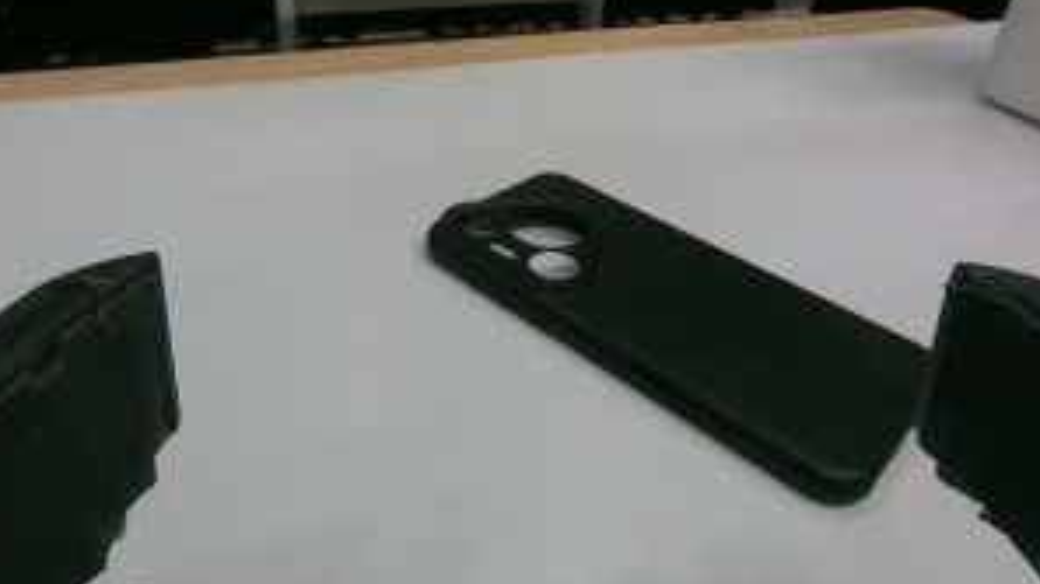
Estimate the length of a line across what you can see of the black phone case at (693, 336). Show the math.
Real size ≈ 15.9 cm
Edge pixels: (449, 214), (900, 440)
Size in the image = √((900 − 449)² + (440 − 214)²) = 504 px
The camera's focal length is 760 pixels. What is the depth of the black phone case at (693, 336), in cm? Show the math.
Distance = focal length × real size ÷ size in the image = 760 × 15.9 ÷ 504 = 24.0 cm
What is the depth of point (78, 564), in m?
0.07
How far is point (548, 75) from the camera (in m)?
0.44
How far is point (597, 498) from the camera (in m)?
0.20
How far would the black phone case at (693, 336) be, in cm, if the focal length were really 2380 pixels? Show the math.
Distance = focal length × real size ÷ size in the image = 2380 × 15.9 ÷ 504 = 75.1 cm
